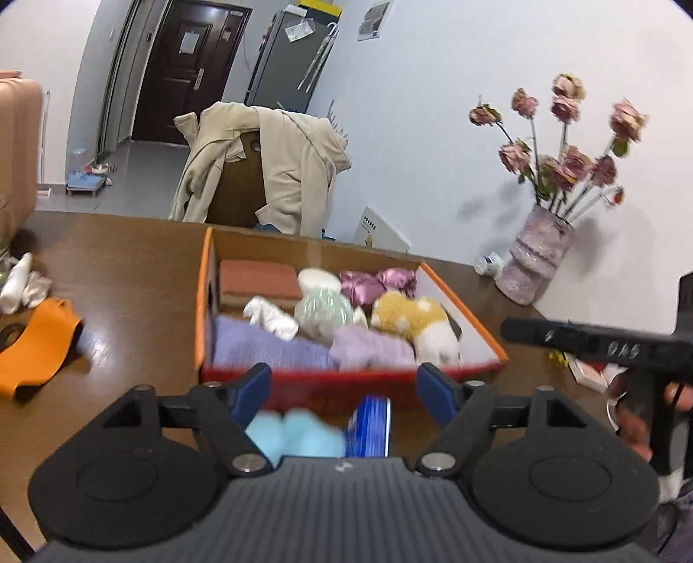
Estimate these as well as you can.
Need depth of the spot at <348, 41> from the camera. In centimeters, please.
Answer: Roughly 198.6 cm from the viewpoint.
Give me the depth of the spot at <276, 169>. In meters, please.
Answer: 0.991 m, roughly.
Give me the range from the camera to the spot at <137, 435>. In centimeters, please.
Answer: Roughly 6.1 cm.
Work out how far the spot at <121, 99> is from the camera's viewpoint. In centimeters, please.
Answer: Its depth is about 255.7 cm.
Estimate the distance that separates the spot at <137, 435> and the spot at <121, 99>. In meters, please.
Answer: Roughly 4.192 m in a straight line.
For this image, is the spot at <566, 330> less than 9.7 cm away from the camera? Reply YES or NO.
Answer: NO
